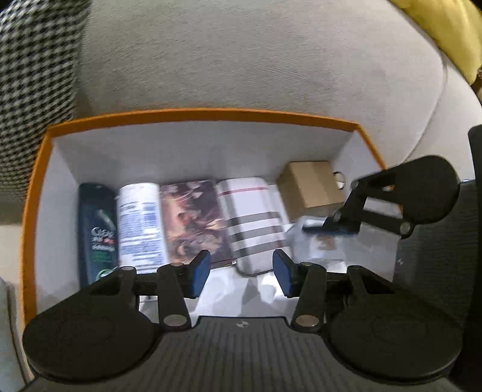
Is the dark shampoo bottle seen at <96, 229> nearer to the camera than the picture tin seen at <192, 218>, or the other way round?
dark shampoo bottle
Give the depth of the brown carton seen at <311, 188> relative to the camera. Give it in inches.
9.1
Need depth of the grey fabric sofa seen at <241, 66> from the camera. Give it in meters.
0.181
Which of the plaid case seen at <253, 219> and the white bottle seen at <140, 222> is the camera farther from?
plaid case
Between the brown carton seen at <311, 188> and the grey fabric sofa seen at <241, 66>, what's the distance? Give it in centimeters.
14.2
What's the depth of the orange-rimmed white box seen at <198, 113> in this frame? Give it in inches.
6.0
